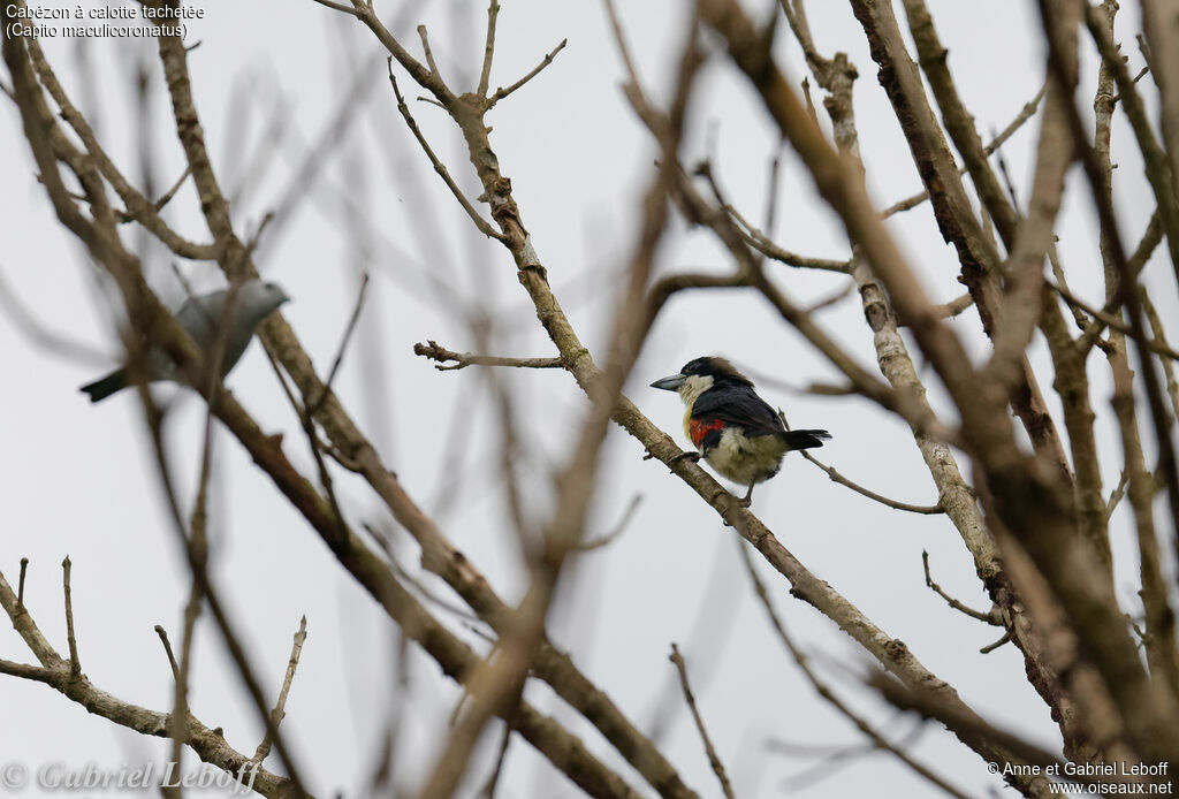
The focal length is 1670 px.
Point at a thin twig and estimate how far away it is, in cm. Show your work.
Position in the image: (440, 165)
Edges: (388, 59), (501, 241)
Apparent size = sqrt((501 - 388)**2 + (241 - 59)**2) = 214 px
Actual size ~ 16.8 cm
Distance from the camera = focal length * actual size / apparent size = 1670 * 16.8 / 214 = 131.1 cm
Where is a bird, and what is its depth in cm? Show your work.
Position in the image: (205, 333)
Edges: (90, 398), (281, 288)
Apparent size = sqrt((281 - 90)**2 + (398 - 288)**2) = 220 px
Actual size ~ 15.8 cm
Distance from the camera = focal length * actual size / apparent size = 1670 * 15.8 / 220 = 119.9 cm
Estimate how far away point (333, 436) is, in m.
0.904
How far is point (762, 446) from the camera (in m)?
1.722
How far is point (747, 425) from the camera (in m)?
1.741
